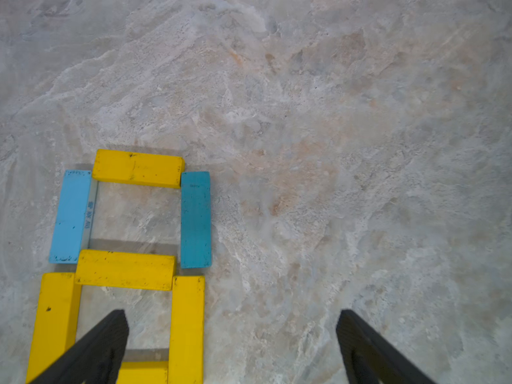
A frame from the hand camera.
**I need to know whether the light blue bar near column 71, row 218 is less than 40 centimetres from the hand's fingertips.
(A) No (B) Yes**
B

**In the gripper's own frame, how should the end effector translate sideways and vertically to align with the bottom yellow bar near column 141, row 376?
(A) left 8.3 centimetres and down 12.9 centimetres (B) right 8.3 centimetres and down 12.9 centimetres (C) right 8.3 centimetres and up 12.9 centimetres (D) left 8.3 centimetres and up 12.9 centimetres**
A

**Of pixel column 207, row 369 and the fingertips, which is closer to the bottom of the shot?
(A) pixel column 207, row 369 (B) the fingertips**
A

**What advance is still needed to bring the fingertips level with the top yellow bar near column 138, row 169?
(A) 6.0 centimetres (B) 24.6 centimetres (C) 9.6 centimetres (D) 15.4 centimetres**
D

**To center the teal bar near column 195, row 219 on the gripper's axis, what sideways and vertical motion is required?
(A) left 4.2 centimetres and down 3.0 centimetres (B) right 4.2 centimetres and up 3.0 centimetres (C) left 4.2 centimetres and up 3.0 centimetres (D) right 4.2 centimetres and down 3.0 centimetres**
A

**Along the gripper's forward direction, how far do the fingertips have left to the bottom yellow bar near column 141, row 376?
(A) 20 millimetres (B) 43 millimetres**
B

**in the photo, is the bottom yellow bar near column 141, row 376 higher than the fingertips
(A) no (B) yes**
A

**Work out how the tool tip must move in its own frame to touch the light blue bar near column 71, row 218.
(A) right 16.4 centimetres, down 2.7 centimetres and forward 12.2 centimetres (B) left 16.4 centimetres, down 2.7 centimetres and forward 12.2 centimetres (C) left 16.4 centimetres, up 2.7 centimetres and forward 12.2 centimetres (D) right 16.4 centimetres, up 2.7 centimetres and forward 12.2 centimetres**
B

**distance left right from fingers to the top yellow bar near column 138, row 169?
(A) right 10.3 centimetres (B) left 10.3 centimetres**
B

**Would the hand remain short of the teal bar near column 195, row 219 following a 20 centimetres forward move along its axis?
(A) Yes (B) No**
B

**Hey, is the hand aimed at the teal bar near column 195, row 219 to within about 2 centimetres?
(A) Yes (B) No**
B

